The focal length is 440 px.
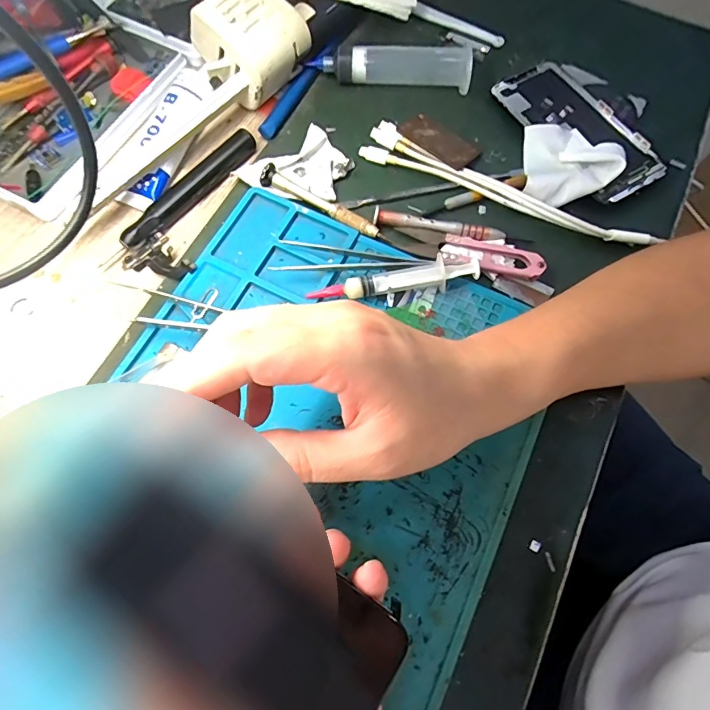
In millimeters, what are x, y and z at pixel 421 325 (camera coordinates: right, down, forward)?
(44, -20, 292)

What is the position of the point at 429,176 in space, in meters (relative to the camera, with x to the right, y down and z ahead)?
(0.056, -0.133, 0.329)

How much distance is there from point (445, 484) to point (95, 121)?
1.250ft

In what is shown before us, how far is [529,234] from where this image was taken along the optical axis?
31.5 cm

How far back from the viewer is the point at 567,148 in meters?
0.330

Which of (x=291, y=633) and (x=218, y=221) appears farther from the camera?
(x=218, y=221)

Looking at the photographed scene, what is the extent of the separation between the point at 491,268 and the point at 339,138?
15.9 cm

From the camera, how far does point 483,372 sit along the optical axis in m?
0.195

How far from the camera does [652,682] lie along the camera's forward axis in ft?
0.970

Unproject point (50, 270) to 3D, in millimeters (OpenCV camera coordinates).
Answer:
(-210, -59, 304)

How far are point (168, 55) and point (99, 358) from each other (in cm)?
26.9

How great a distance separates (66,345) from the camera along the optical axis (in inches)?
11.47

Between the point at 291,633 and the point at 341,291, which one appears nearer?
the point at 291,633

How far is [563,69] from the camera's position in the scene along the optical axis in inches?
14.46

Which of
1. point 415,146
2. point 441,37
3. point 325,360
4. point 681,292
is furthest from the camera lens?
point 441,37

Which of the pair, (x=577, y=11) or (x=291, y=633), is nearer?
(x=291, y=633)

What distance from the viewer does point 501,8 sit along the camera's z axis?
1.297 feet

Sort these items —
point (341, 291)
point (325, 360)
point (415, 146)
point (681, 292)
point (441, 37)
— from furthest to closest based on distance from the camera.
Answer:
1. point (441, 37)
2. point (415, 146)
3. point (341, 291)
4. point (681, 292)
5. point (325, 360)

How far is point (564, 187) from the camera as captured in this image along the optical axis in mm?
316

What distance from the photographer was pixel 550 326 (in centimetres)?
21.6

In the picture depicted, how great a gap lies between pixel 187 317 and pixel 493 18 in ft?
1.254

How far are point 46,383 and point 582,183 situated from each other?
388 mm

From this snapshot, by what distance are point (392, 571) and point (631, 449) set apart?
0.407 m
